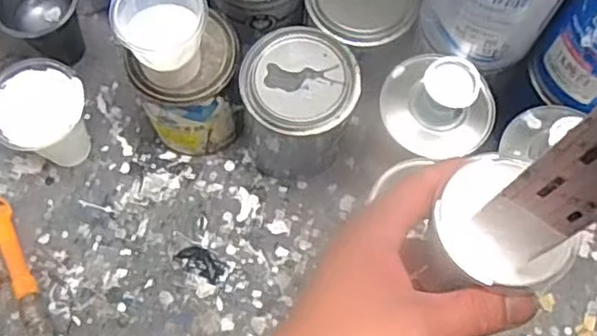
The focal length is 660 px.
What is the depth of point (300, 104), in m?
0.610
